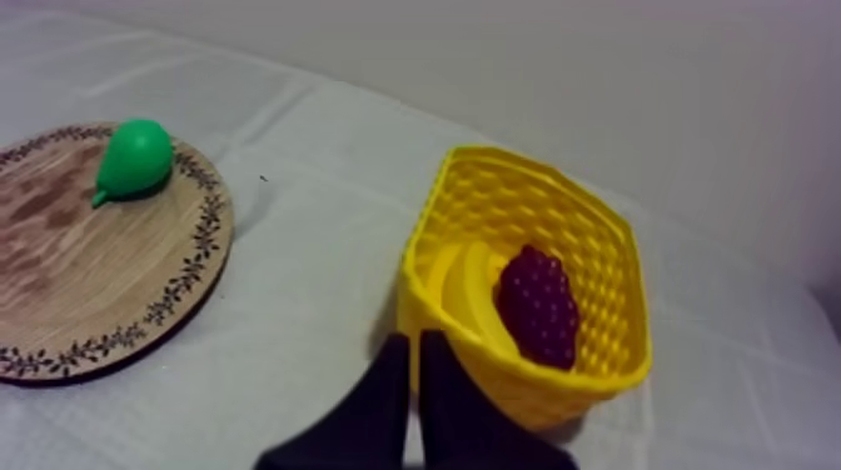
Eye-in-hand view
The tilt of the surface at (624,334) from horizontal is 76 degrees.
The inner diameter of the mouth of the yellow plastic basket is 22cm.
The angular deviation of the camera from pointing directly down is 50 degrees.
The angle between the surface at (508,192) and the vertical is 4 degrees.
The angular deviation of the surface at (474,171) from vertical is 3 degrees.
